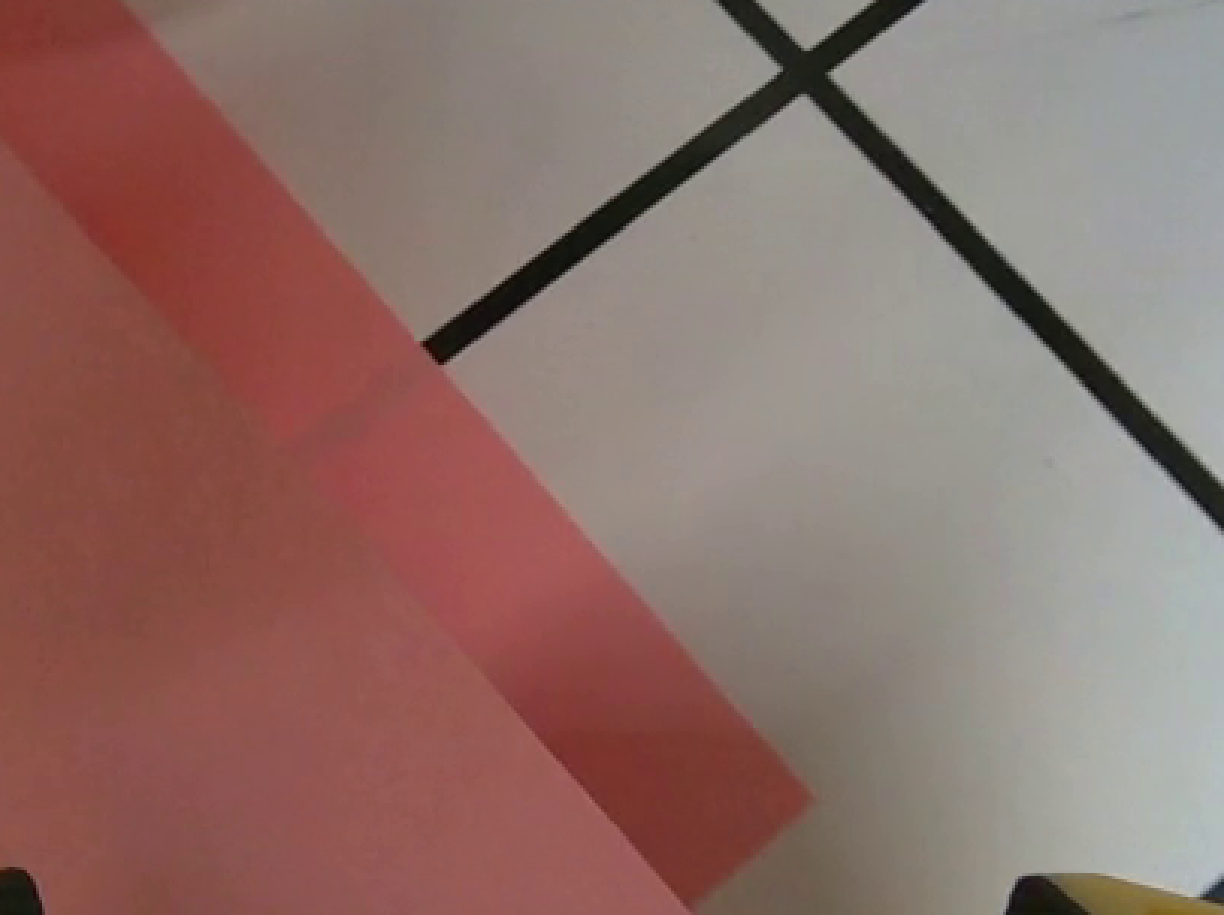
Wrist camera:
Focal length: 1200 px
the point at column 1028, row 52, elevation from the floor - 0.0 cm
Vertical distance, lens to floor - 13.6 cm
